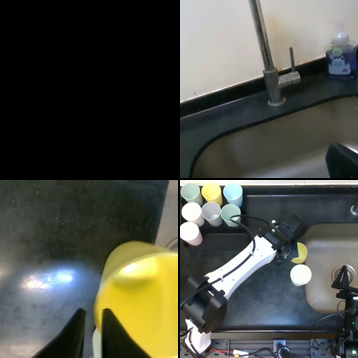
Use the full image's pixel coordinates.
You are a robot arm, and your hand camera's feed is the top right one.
In the left-right direction, the faucet seen at x=268, y=64 is displaced from the claw by 43 millimeters right.
The straight-line distance between the gripper tips and the soap bottle seen at x=342, y=56 is 412 millimeters.
From the viewpoint of this photo, the faucet seen at x=268, y=64 is 379 millimeters away.
